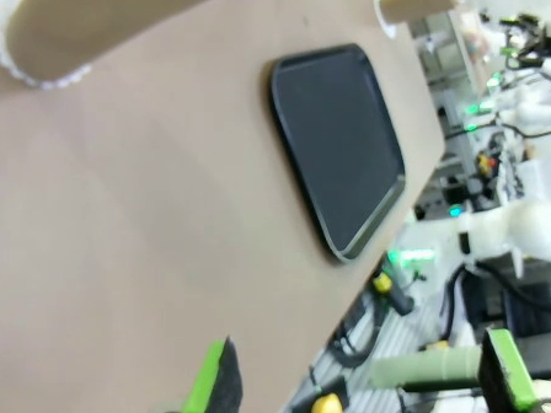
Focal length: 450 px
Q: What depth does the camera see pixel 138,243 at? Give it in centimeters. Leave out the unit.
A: 31.6
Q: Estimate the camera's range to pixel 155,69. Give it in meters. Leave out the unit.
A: 0.357
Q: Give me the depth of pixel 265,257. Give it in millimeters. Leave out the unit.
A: 430
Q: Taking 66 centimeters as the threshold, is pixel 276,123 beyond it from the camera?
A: nope
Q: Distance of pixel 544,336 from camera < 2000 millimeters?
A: nope
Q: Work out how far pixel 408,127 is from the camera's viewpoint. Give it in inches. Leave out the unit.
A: 34.4
